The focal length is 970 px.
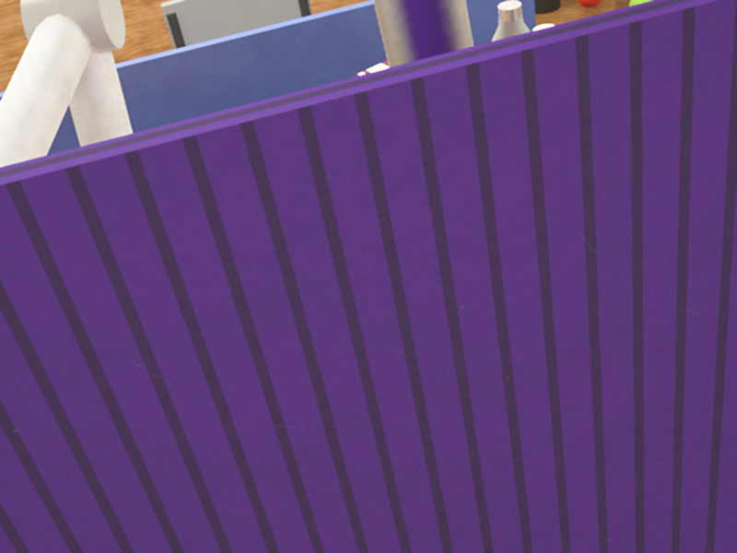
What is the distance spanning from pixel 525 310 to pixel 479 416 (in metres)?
0.085

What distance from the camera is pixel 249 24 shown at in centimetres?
284.6

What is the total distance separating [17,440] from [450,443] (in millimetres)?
271

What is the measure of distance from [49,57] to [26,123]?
95mm

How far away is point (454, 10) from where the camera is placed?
0.741 meters

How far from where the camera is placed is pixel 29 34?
1.161 meters

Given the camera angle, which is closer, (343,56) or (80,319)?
(80,319)

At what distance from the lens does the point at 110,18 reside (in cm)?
117.9

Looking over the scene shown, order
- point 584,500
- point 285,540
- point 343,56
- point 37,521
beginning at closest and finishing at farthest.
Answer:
point 37,521 < point 285,540 < point 584,500 < point 343,56

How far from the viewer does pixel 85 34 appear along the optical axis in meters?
1.160

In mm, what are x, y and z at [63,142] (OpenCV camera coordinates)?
(-553, -243, 1764)

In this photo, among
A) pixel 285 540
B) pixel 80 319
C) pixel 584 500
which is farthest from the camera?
pixel 584 500

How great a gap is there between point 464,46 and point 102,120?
602mm

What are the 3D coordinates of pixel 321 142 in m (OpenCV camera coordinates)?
(-0.024, -0.069, 0.502)

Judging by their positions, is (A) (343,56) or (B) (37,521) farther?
(A) (343,56)

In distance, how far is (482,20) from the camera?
181.1 cm

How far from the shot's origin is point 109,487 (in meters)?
0.600

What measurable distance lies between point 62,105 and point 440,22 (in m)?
0.558

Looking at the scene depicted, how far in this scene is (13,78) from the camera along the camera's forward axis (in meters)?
1.113

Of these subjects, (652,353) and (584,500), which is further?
(584,500)

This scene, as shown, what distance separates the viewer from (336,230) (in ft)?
1.750

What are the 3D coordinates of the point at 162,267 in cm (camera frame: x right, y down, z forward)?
(-11.0, -0.5, 52.2)

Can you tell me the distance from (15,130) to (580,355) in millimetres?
715
